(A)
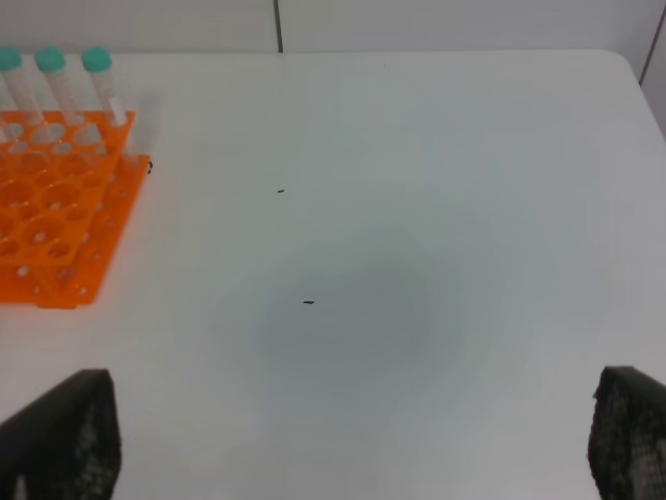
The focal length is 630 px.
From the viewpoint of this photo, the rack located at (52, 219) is 47.5 centimetres away.
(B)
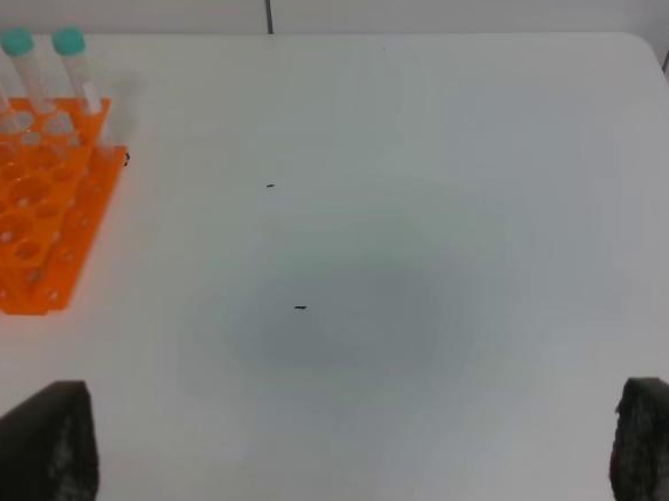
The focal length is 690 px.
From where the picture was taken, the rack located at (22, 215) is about 47.3 centimetres away.
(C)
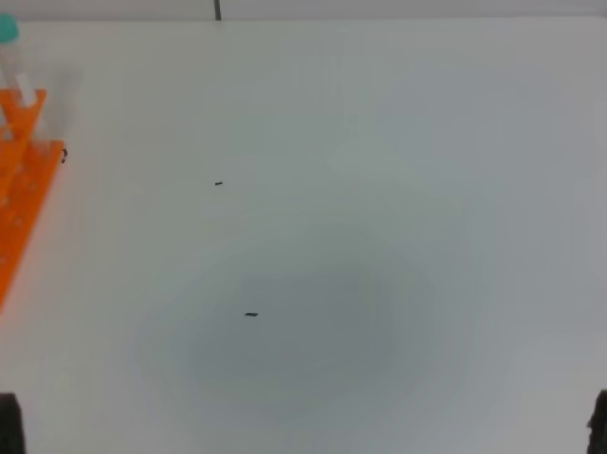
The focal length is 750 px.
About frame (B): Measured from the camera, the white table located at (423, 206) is 53.6 centimetres away.
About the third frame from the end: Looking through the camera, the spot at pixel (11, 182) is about 50.1 centimetres away.
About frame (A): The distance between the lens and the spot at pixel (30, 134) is 52.2 centimetres.
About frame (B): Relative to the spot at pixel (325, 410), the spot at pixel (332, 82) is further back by 22.9 centimetres.
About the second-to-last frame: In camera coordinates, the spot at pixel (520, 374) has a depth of 43.5 centimetres.
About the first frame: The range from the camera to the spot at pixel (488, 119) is 61.8 centimetres.
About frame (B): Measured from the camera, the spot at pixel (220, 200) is 54.3 centimetres away.
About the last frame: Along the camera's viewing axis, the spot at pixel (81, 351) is 44.9 centimetres out.
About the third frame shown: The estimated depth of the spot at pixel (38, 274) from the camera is 49.2 centimetres.
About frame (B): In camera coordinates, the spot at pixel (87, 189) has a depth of 53.3 centimetres.
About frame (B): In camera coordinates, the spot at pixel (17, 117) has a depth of 54.1 centimetres.
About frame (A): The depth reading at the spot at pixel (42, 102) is 65.1 centimetres.
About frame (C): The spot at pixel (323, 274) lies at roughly 49.3 centimetres from the camera.
